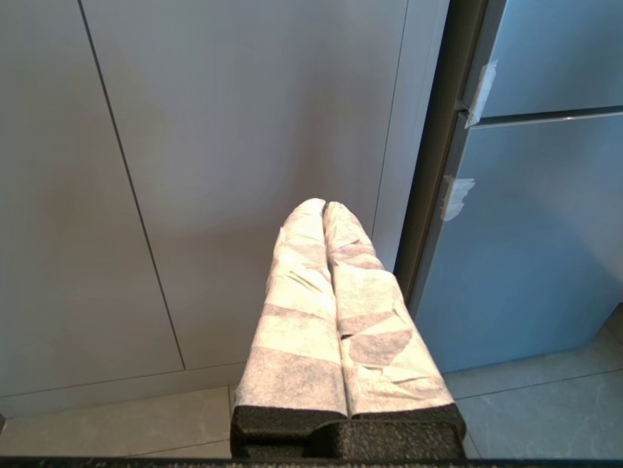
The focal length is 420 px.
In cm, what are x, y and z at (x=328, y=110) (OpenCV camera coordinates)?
(2.5, -20.5, 70.6)

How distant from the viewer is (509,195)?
32.43 inches

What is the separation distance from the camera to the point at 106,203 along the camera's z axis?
0.70 m

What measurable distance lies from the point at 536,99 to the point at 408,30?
23.6 centimetres

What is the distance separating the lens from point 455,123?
75.0 centimetres

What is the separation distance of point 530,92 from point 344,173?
322 mm

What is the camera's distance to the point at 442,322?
1.06 metres

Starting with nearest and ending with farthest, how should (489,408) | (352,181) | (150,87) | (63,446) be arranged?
(150,87), (352,181), (63,446), (489,408)

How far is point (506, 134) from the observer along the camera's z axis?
73.0cm

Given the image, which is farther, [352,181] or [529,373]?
[529,373]

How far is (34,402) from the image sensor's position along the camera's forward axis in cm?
100.4

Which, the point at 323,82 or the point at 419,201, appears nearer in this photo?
the point at 323,82

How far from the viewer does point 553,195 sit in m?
0.85

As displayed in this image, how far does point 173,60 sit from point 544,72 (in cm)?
55.6

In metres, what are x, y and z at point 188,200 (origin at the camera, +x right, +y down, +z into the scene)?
(-0.221, -0.060, 0.743)

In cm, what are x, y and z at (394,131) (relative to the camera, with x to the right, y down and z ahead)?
(14.5, -18.3, 77.1)

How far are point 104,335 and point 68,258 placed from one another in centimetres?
23.6

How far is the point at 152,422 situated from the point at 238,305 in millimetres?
420

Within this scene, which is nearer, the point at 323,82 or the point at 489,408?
the point at 323,82

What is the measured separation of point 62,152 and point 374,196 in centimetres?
55.6

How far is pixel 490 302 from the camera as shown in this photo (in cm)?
104.9

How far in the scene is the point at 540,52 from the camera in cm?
65.1

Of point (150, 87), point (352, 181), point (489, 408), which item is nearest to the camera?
point (150, 87)
